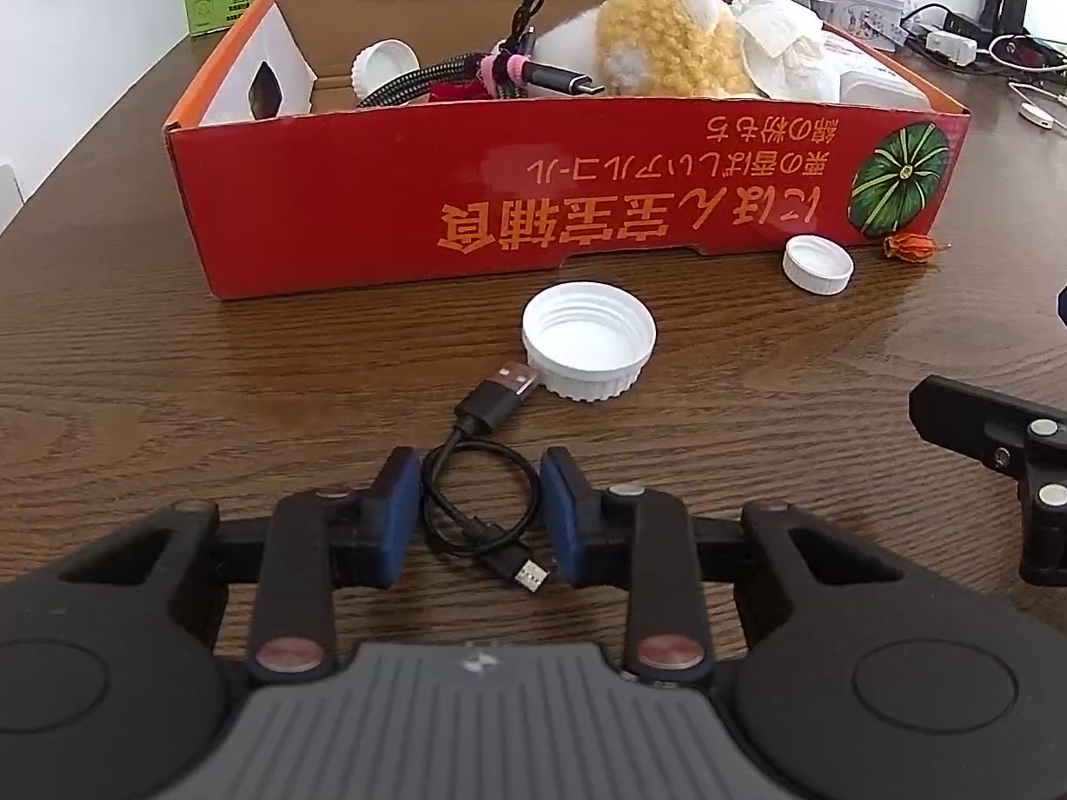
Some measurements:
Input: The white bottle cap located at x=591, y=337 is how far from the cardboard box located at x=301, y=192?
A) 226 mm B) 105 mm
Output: B
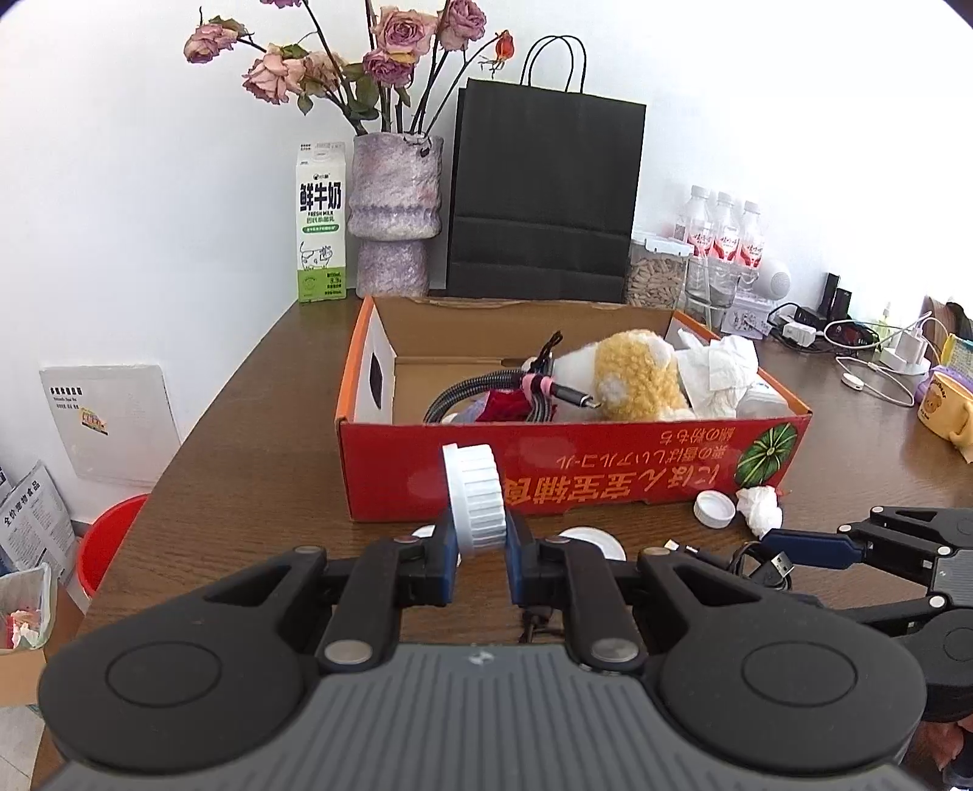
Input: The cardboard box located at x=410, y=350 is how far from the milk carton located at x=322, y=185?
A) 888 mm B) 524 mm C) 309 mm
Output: C
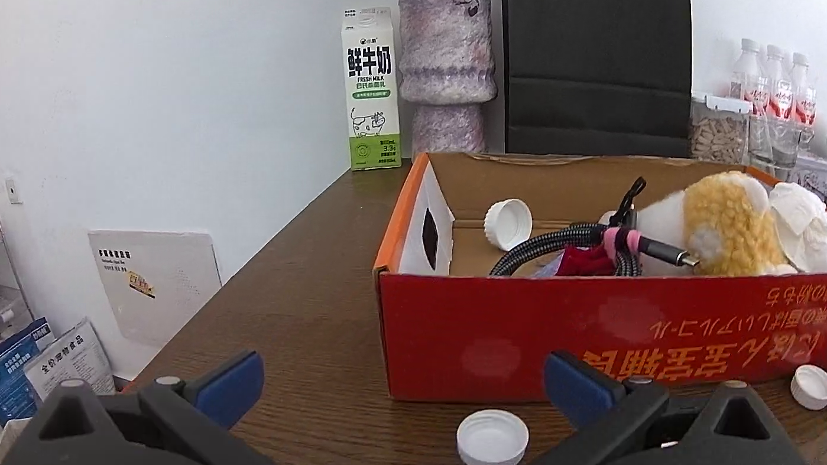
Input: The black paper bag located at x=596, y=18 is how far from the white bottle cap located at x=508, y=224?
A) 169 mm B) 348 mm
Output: B
